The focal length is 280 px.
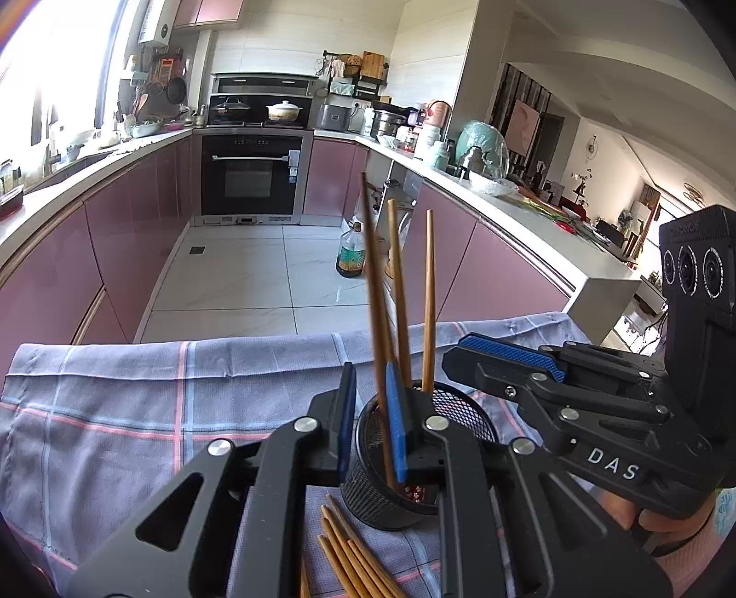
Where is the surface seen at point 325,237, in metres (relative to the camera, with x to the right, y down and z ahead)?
(-0.344, -0.459, 2.121)

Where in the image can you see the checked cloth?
(115, 414)

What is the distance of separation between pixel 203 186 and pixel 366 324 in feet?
5.178

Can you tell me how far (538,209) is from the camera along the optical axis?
3.238 feet

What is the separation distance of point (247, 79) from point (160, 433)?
2553 millimetres

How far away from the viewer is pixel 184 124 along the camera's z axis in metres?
1.426

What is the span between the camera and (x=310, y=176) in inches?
77.61

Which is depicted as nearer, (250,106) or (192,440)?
(192,440)

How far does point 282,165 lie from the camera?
1.848m

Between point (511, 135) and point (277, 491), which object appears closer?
point (277, 491)

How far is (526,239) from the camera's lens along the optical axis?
64.8cm

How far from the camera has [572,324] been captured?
0.461 m

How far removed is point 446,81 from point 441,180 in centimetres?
95.2

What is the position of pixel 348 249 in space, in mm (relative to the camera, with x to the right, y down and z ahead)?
(-129, -284, 1643)

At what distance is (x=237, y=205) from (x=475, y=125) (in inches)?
68.89

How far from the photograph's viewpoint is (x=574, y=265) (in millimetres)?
523

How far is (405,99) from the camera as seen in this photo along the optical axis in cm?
178.4

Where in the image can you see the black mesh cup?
[376, 498]

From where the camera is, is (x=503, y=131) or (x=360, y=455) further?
(x=503, y=131)
